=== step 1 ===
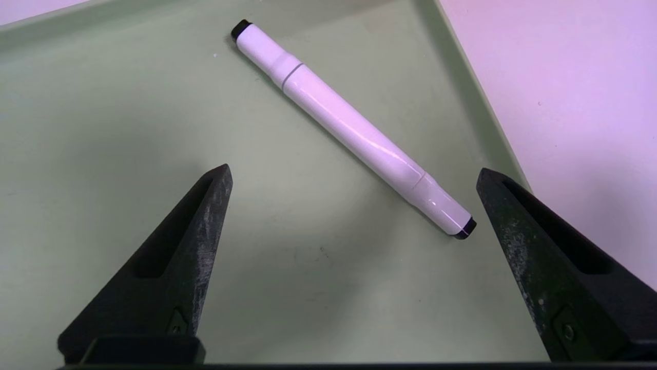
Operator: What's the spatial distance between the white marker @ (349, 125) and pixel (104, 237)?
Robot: 5 in
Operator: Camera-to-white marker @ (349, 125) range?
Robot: 6 in
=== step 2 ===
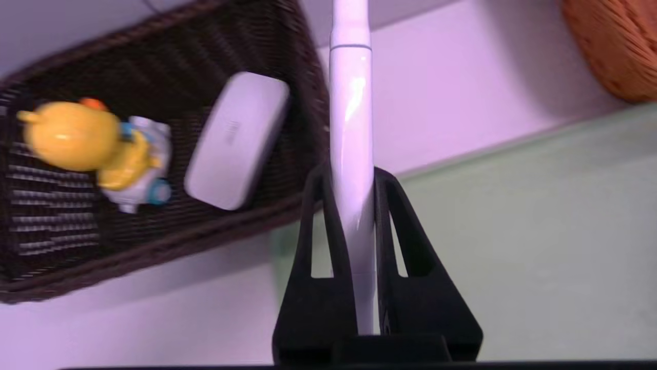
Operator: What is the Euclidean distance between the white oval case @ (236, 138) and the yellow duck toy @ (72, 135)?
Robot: 5 in
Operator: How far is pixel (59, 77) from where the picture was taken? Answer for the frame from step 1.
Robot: 6 in
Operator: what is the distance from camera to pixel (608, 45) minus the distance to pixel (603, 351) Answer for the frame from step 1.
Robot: 5 in
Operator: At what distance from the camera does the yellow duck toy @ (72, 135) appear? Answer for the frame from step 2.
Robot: 9 in
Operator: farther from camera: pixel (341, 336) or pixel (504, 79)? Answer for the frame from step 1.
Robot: pixel (504, 79)
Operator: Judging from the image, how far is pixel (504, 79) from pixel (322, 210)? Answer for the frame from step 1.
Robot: 5 in
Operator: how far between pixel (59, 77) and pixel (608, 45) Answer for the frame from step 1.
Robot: 12 in
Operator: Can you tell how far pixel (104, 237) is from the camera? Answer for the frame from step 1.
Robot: 6 in
